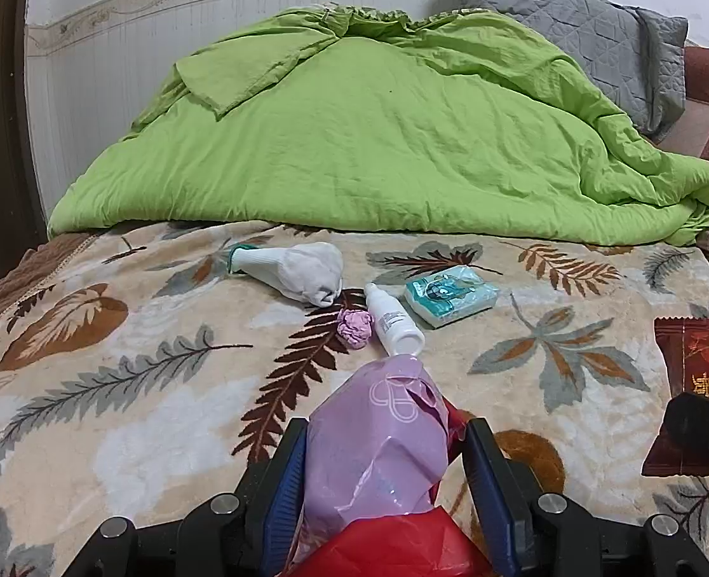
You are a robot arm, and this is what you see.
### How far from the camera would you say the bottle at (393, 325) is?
approx. 0.291 m

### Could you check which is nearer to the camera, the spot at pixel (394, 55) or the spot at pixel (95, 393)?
the spot at pixel (95, 393)

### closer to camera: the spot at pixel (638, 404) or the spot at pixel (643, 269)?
the spot at pixel (638, 404)

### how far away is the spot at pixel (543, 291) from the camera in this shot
approx. 0.386 m

